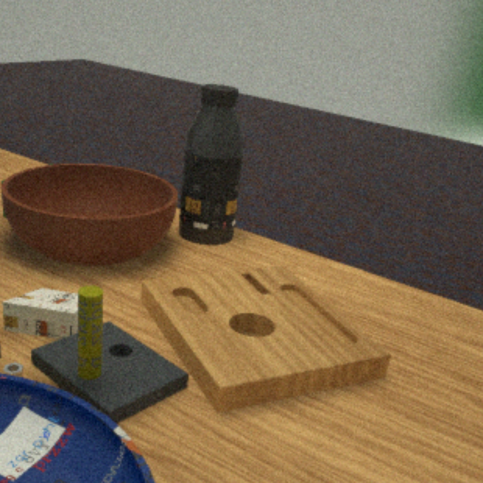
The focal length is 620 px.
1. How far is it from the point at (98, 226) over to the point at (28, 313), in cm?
Roughly 9.2 centimetres.
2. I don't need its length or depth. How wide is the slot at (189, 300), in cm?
Roughly 1.6 centimetres.
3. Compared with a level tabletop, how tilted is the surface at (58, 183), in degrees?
Roughly 80 deg.
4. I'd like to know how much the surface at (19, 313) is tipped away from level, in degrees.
Roughly 89 deg.
